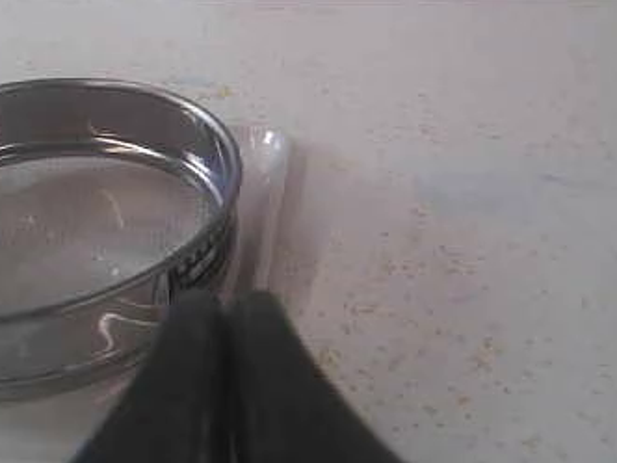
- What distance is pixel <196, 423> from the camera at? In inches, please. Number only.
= 3.4
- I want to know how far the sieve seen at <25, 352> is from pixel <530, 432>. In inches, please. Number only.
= 7.5
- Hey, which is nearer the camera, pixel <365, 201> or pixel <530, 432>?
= pixel <530, 432>
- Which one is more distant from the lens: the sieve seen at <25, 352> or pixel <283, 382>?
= sieve seen at <25, 352>
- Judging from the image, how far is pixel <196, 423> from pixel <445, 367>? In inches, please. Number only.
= 12.1
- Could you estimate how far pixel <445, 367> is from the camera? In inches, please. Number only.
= 15.1
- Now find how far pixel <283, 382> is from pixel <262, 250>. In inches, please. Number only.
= 14.1
